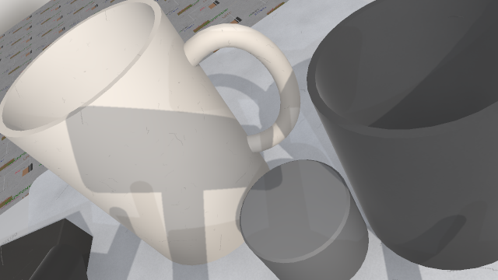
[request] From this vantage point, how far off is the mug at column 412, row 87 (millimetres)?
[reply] 174
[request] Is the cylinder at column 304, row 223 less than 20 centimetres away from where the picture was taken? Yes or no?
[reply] yes
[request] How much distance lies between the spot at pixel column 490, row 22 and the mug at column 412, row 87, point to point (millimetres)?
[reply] 44
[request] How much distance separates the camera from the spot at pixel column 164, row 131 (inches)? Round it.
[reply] 6
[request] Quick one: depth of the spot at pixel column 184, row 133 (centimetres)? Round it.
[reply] 16
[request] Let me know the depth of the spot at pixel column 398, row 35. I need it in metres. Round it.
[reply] 0.16
